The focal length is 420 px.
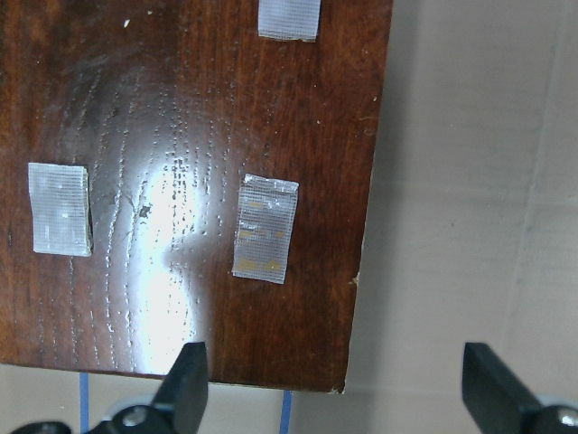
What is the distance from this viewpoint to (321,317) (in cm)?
25.2

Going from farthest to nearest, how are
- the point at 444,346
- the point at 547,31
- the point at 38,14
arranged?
1. the point at 444,346
2. the point at 547,31
3. the point at 38,14

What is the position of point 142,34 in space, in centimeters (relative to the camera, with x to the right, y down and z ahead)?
(-8.2, -9.7, 22.5)

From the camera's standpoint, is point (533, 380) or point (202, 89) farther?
point (533, 380)

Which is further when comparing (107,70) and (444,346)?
(444,346)

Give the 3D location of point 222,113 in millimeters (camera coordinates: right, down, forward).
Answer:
(-41, -56, 232)

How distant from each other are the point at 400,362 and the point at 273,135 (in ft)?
1.173

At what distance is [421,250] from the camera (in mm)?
458

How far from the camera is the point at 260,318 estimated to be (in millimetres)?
252

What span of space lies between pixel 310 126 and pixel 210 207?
72mm

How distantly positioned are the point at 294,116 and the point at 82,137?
0.119 m

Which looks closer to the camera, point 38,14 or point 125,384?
point 38,14

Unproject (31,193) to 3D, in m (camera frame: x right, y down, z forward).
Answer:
(-0.149, -0.013, 0.237)

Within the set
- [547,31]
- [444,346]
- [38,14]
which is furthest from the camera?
[444,346]

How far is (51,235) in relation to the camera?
24.2cm

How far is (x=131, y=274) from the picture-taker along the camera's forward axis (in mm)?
248

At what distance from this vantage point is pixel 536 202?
45.7 cm

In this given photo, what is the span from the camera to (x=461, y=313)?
0.476m

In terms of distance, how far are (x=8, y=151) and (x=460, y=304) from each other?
1.444 feet

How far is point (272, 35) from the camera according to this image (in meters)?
0.224

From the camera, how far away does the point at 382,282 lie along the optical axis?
46.6cm

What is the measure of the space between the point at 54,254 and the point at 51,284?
1.9 cm

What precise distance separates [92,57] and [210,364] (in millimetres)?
188
